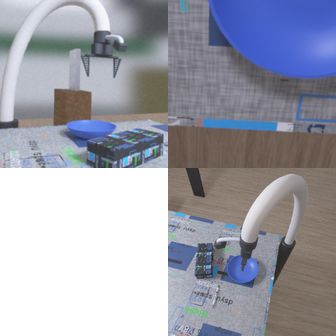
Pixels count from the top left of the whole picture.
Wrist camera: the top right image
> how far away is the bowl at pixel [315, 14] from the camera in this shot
roughly 28.4 cm
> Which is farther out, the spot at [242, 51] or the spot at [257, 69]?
the spot at [257, 69]
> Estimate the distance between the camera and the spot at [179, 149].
roughly 149.6 cm
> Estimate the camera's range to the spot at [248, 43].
roughly 27.3 cm
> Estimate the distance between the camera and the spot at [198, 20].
roughly 29.0 cm
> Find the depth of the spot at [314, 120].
roughly 35.0 cm
